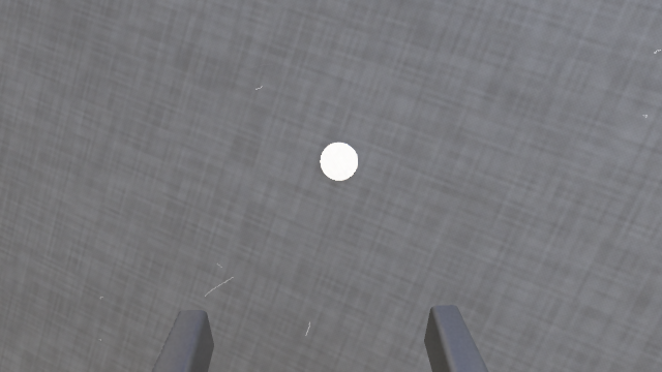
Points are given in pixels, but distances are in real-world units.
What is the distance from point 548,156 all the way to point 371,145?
0.259 feet

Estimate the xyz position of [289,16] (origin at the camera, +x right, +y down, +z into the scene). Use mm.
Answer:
(-20, -83, 199)

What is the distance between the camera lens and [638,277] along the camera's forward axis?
17.8 cm

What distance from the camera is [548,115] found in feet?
0.588

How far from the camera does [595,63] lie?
173mm

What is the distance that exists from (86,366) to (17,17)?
209 millimetres

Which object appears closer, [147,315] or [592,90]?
[592,90]

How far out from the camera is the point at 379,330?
20.6cm

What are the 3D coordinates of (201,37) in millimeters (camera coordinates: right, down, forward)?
(-67, -76, 210)

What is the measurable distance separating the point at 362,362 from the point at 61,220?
0.191 meters

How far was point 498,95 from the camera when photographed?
0.600ft

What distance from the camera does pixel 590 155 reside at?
17.7cm

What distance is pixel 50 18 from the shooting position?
0.228 m

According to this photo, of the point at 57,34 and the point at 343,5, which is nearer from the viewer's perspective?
the point at 343,5

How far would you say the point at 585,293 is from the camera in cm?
18.3

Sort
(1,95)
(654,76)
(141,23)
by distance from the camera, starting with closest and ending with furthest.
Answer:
1. (654,76)
2. (141,23)
3. (1,95)

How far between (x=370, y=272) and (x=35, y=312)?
0.689 feet
